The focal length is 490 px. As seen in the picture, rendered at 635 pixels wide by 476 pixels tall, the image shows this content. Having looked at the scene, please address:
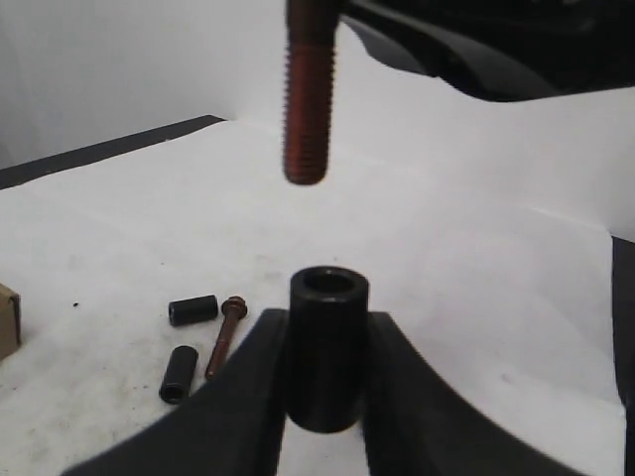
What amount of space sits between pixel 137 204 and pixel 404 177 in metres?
0.36

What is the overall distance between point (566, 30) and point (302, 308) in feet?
0.26

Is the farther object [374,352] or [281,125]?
[281,125]

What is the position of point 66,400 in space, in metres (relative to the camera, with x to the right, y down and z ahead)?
(-0.152, 0.111, 0.300)

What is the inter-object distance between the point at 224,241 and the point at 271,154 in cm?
26.2

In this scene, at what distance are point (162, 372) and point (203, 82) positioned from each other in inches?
24.77

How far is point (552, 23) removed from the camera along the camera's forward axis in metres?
0.10

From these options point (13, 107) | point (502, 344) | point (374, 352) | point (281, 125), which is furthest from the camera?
point (13, 107)

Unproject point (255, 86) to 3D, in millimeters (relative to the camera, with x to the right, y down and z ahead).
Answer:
(-103, -214, 805)

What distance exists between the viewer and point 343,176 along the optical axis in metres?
0.68

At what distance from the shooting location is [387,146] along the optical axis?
729mm

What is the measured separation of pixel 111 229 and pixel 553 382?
40.7 cm

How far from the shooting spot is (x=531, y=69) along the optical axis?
10.8 cm

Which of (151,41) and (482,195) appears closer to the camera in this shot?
(482,195)

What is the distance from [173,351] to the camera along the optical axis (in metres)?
0.33

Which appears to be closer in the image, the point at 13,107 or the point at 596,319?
the point at 596,319

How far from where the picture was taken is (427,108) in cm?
67.8

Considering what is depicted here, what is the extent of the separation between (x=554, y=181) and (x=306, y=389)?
0.62 m

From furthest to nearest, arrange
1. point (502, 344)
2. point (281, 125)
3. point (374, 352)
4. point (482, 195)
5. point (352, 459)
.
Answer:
point (281, 125) > point (482, 195) > point (502, 344) > point (352, 459) > point (374, 352)

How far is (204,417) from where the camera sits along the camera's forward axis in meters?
0.07

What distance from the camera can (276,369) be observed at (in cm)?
9.4

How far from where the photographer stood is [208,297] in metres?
0.38

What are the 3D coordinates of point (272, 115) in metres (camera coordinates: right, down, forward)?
(-0.076, -0.168, 0.810)
